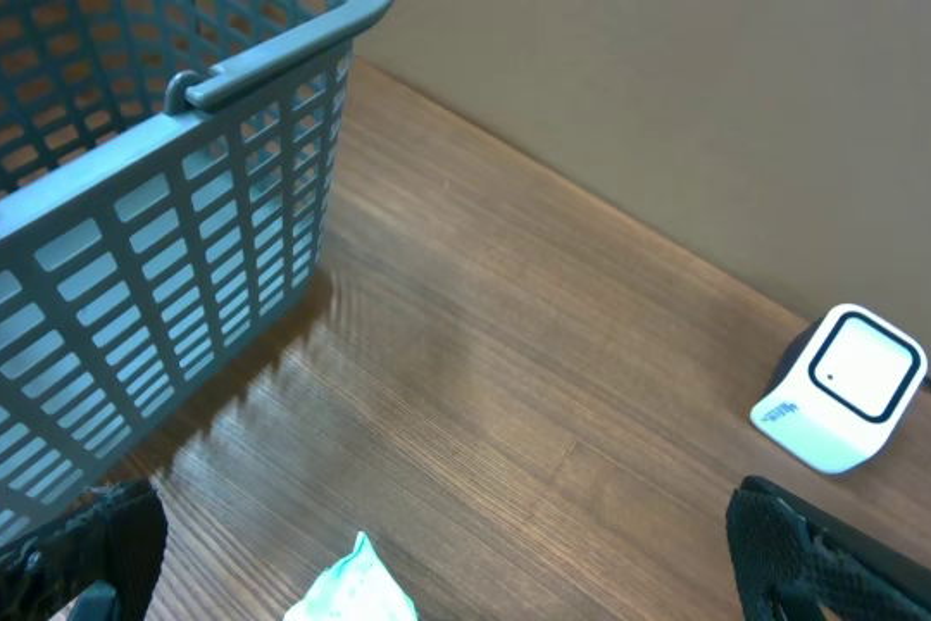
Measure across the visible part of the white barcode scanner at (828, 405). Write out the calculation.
True span ≈ 14.1 cm
Endpoints: (796, 454), (885, 321)
Span in pixels = √((885 - 796)² + (454 - 321)²) = 160 px
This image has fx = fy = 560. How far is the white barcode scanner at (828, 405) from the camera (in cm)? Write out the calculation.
Depth = focal length × true span / span in pixels = 560 × 14.1 / 160 = 49.4 cm
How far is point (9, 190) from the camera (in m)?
0.451
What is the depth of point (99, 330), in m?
0.271
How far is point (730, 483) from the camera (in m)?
0.478
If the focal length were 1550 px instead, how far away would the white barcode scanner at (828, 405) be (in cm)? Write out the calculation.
Depth = focal length × true span / span in pixels = 1550 × 14.1 / 160 = 136.6 cm
